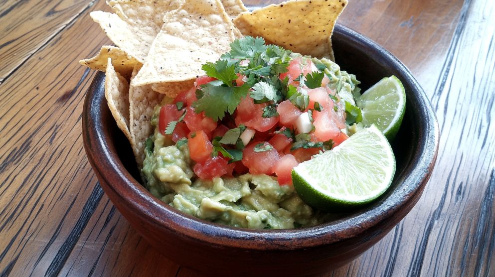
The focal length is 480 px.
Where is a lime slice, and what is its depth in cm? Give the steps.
Location: (347, 173)
Edges: (299, 196), (392, 152)
Apparent span = √((392 − 299)² + (196 − 152)²) = 103 px
True span ≈ 4.0 cm
Depth = focal length × true span ÷ apparent span = 480 × 4.0 ÷ 103 = 18.6 cm
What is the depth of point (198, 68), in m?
0.226
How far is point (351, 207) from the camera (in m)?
0.179
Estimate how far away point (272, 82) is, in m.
0.208
